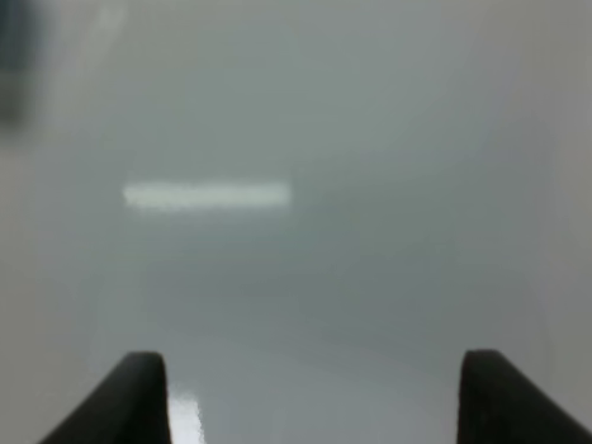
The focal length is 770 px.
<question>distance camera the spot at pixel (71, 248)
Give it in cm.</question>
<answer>Somewhere near 25.3 cm.</answer>
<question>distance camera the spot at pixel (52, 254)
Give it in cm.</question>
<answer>Somewhere near 25.3 cm.</answer>
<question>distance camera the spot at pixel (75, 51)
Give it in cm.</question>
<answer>Somewhere near 25.1 cm.</answer>
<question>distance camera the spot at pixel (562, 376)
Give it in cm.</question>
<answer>Somewhere near 28.4 cm.</answer>
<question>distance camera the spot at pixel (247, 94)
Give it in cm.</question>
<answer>Somewhere near 26.0 cm.</answer>
